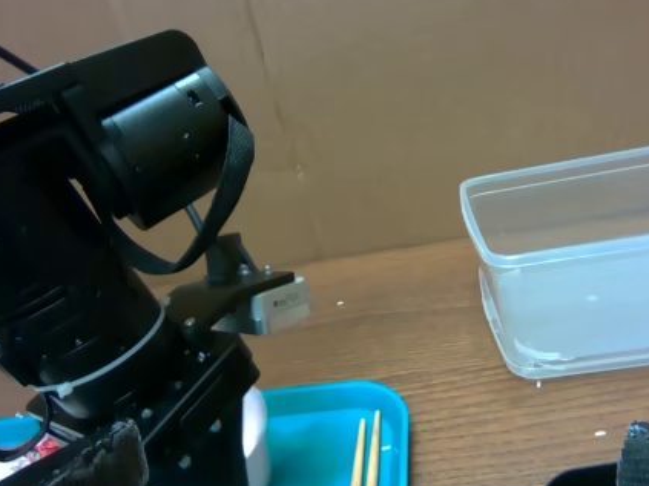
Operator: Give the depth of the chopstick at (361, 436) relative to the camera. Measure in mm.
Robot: 348 millimetres
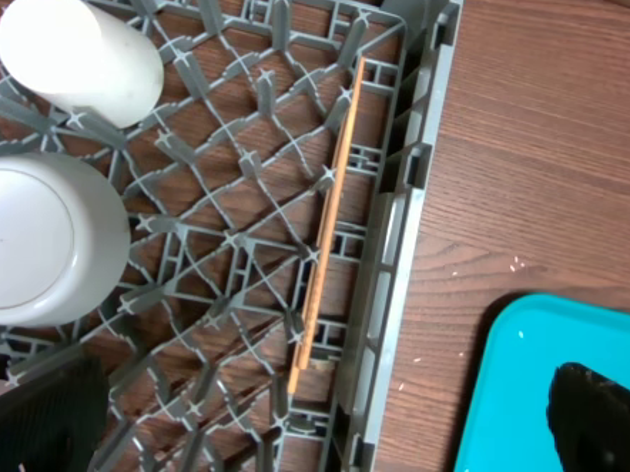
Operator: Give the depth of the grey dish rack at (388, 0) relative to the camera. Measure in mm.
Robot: 363 millimetres
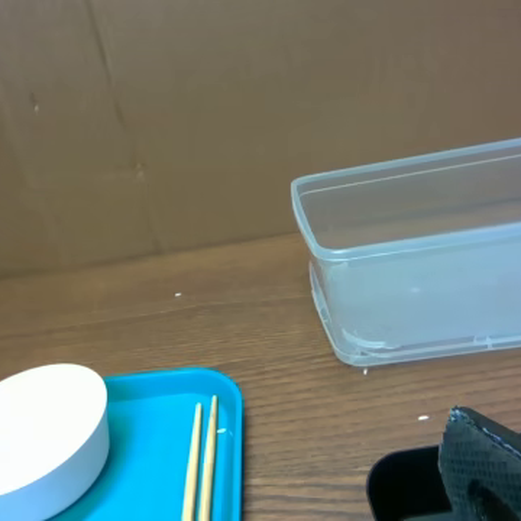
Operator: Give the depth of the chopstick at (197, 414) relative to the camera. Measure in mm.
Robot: 355 millimetres
